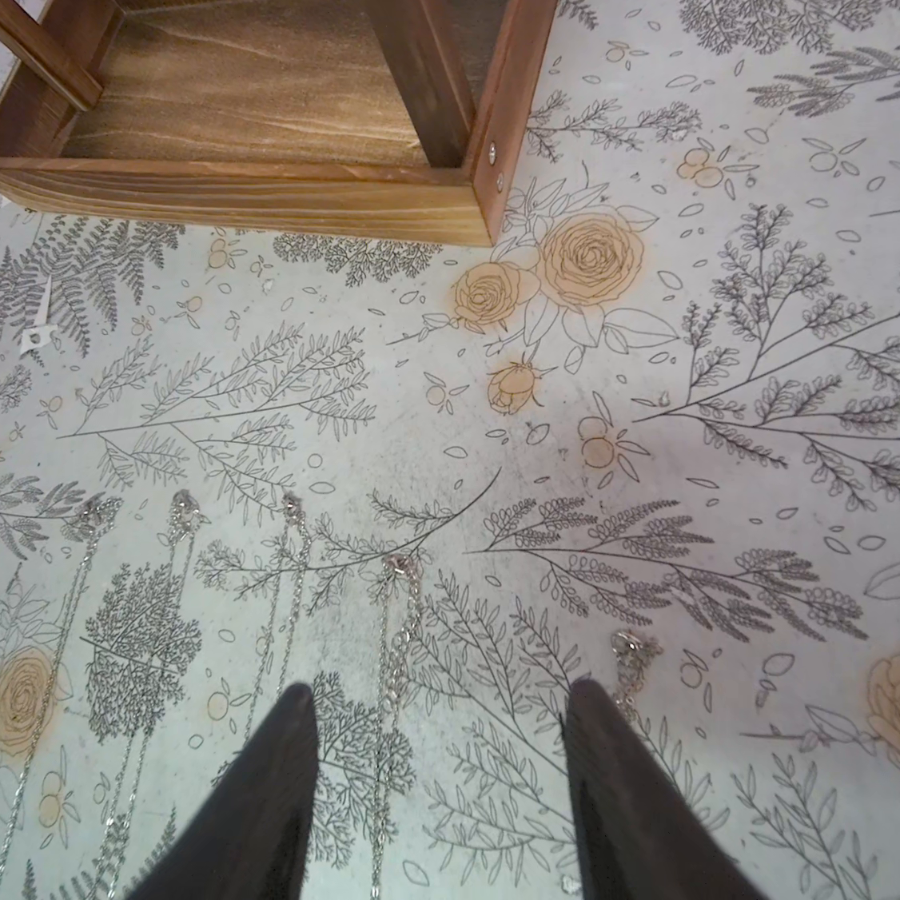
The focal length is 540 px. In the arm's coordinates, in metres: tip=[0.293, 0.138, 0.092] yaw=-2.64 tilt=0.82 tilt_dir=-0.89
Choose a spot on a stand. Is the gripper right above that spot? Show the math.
Stand: pixel (260, 181)
Spot straight below the gripper: (488, 677)
Error right in the picture ≈ -0.085 m
Error up in the picture ≈ 0.169 m
Picture right, in the arm's axes = (cos(yaw), sin(yaw)) = (cos(-2.64), sin(-2.64)) = (-0.877, -0.481)
Picture up, in the arm's axes = (-sin(yaw), cos(yaw)) = (0.481, -0.877)
Move = error right · picture right + error up · picture up = -0.085 · (-0.877, -0.481) + 0.169 · (0.481, -0.877) = (0.156, -0.107) m
Target = tip + move = (0.293, 0.138) + (0.156, -0.107) = (0.449, 0.031) m
Distance to move = √(0.156² + (-0.107)²) = 0.189 m
Lined up (within 0.02 m)? 0.189 ≥ 0.02, so no
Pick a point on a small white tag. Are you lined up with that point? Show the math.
Small white tag: pixel (38, 332)
Spot straight below the gripper: (488, 677)
Error right in the picture ≈ -0.230 m
Error up in the picture ≈ 0.143 m
Picture right, in the arm's axes = (cos(yaw), sin(yaw)) = (cos(-2.64), sin(-2.64)) = (-0.877, -0.481)
Picture up, in the arm's axes = (-sin(yaw), cos(yaw)) = (0.481, -0.877)
Move = error right · picture right + error up · picture up = -0.230 · (-0.877, -0.481) + 0.143 · (0.481, -0.877) = (0.270, -0.015) m
Target = tip + move = (0.293, 0.138) + (0.270, -0.015) = (0.563, 0.123) m
Distance to move = √(0.270² + (-0.015)²) = 0.270 m
Lined up (within 0.02 m)? 0.270 ≥ 0.02, so no
